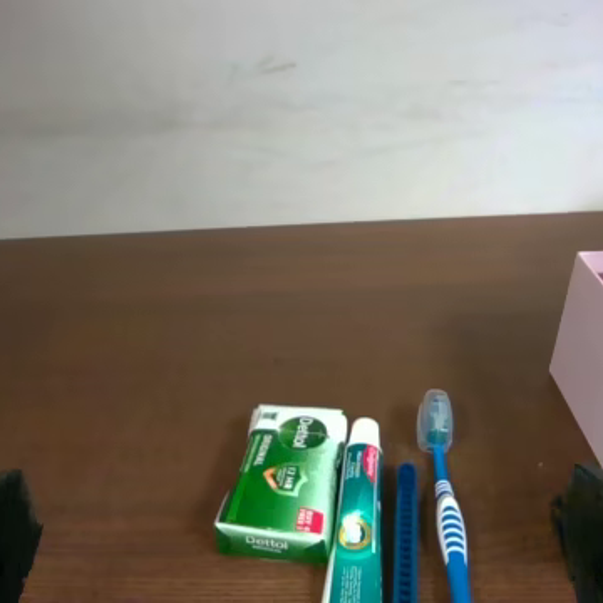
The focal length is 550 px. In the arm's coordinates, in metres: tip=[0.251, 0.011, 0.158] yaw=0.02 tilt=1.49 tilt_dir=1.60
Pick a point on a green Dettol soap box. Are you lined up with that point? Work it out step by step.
Green Dettol soap box: at (292, 499)
Spot straight below the gripper: below the picture
Gap right in the picture: about -0.012 m
Gap up in the picture: about 0.116 m
Picture right, in the arm's axes = (cos(yaw), sin(yaw)) = (cos(0.02), sin(0.02)) = (1.000, 0.020)
Picture up, in the arm's axes = (-sin(yaw), cos(yaw)) = (-0.020, 1.000)
Move = gap right * picture right + gap up * picture up = -0.012 * (1.000, 0.020) + 0.116 * (-0.020, 1.000) = (-0.014, 0.116) m
Target = tip + move = (0.251, 0.011) + (-0.014, 0.116) = (0.237, 0.127) m
Distance to move = sqrt((-0.014)^2 + 0.116^2) = 0.117 m
Lined up (within 0.02 m)? 0.117 >= 0.02, so no
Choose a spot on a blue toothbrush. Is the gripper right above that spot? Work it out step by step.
Blue toothbrush: at (441, 493)
Spot straight below the gripper: below the picture
Gap right in the picture: about 0.067 m
Gap up in the picture: about 0.130 m
Picture right, in the arm's axes = (cos(yaw), sin(yaw)) = (cos(0.02), sin(0.02)) = (1.000, 0.020)
Picture up, in the arm's axes = (-sin(yaw), cos(yaw)) = (-0.020, 1.000)
Move = gap right * picture right + gap up * picture up = 0.067 * (1.000, 0.020) + 0.130 * (-0.020, 1.000) = (0.064, 0.131) m
Target = tip + move = (0.251, 0.011) + (0.064, 0.131) = (0.315, 0.142) m
Distance to move = sqrt(0.064^2 + 0.131^2) = 0.146 m
Lined up (within 0.02 m)? 0.146 >= 0.02, so no
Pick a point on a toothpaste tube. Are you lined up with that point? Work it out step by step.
Toothpaste tube: at (354, 536)
Spot straight below the gripper: below the picture
Gap right in the picture: about 0.018 m
Gap up in the picture: about 0.103 m
Picture right, in the arm's axes = (cos(yaw), sin(yaw)) = (cos(0.02), sin(0.02)) = (1.000, 0.020)
Picture up, in the arm's axes = (-sin(yaw), cos(yaw)) = (-0.020, 1.000)
Move = gap right * picture right + gap up * picture up = 0.018 * (1.000, 0.020) + 0.103 * (-0.020, 1.000) = (0.016, 0.103) m
Target = tip + move = (0.251, 0.011) + (0.016, 0.103) = (0.267, 0.114) m
Distance to move = sqrt(0.016^2 + 0.103^2) = 0.104 m
Lined up (within 0.02 m)? 0.104 >= 0.02, so no
